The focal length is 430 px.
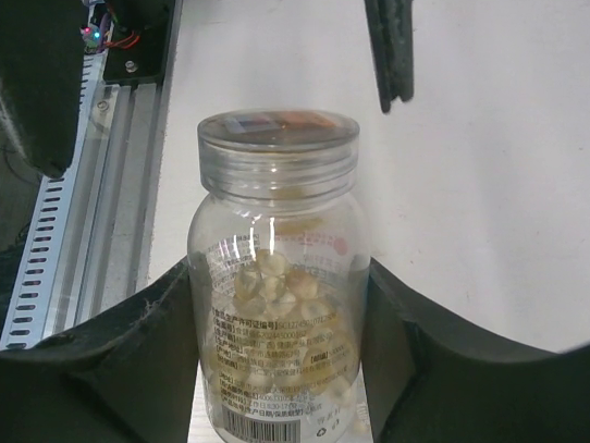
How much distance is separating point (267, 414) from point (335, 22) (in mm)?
465

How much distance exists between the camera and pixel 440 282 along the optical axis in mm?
347

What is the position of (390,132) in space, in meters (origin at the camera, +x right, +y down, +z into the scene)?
(0.092, -0.087, 0.412)

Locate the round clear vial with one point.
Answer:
[279,194]

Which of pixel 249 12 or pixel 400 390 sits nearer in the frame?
pixel 400 390

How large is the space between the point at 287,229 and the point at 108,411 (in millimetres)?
50

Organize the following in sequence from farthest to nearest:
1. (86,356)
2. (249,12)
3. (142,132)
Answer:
(249,12) → (142,132) → (86,356)

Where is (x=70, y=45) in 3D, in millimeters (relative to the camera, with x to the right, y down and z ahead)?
(-70, -55, 128)

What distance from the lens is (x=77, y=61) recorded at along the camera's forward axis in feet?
0.428

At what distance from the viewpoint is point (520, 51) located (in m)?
0.439

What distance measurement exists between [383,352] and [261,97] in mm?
378

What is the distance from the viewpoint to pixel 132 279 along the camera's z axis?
1.228ft

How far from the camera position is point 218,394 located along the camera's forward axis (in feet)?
0.383

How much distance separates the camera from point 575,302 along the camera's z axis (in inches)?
13.04

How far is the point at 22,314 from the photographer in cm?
36.9

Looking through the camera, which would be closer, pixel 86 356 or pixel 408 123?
pixel 86 356

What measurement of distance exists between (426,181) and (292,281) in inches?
12.43

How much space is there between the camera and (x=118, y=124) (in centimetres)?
45.1
